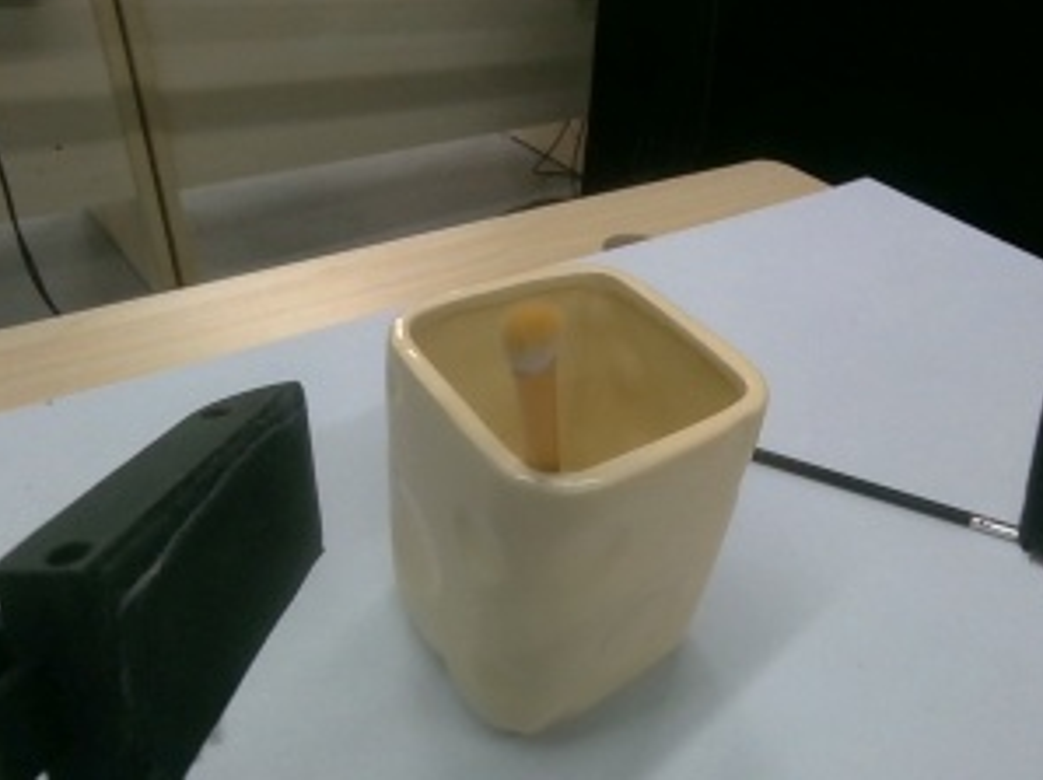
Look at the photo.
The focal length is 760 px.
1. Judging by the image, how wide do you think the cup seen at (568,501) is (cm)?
roughly 9.9 centimetres
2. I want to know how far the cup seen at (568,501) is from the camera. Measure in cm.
roughly 16.2 centimetres
